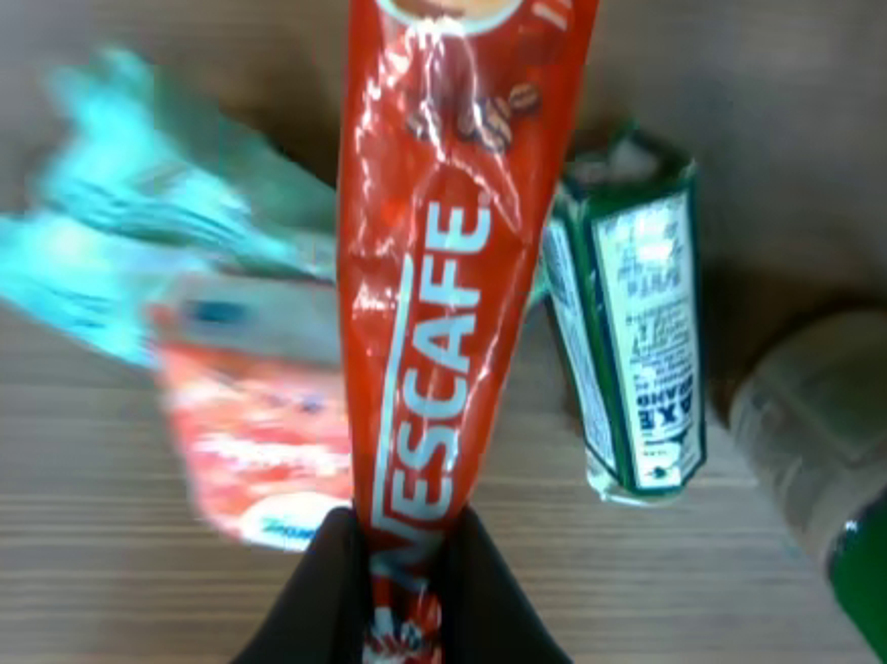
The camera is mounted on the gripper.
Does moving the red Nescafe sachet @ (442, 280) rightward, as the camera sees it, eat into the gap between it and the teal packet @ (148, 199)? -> no
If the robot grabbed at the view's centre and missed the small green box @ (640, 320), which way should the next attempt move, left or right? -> right
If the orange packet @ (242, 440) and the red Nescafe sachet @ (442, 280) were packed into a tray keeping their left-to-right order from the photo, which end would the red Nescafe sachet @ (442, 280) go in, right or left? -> right
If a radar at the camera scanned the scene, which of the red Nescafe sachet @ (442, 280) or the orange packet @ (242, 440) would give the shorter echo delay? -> the red Nescafe sachet
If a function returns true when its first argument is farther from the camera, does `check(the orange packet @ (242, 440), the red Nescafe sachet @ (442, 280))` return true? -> yes
